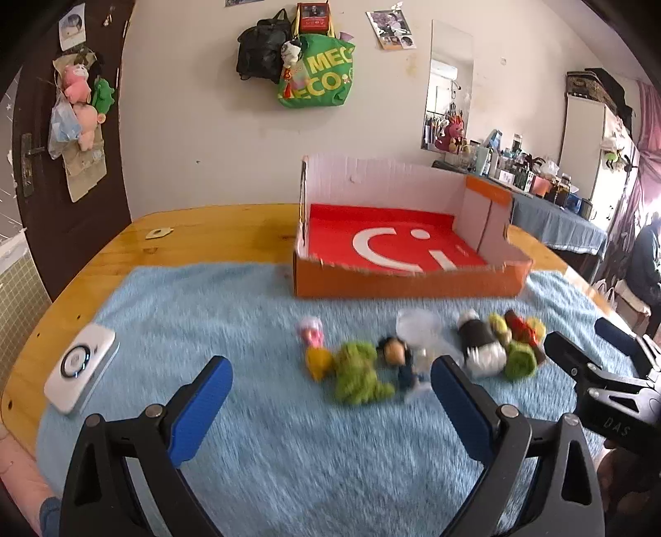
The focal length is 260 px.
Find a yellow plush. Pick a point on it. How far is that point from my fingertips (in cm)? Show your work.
Where the fingertips would meet: pixel (329, 350), depth ≈ 13.1 cm
Yellow plush: pixel (317, 358), depth ≈ 17.3 cm
Ahead = object depth − fingertip depth = 17.3 − 13.1 = 4.2 cm
Right of the fingertips ≈ -0.8 cm
Down from the fingertips ≈ 1.7 cm
Distance = √(ahead² + right² + down²) = √(4.2² + (-0.8)² + 1.7²) = 4.6 cm
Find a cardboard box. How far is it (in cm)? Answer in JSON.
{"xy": [478, 207], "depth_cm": 36.0}
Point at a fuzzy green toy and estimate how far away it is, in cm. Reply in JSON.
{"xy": [359, 385], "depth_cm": 15.4}
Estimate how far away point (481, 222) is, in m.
0.352
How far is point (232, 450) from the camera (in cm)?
12.2
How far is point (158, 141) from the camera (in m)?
0.868
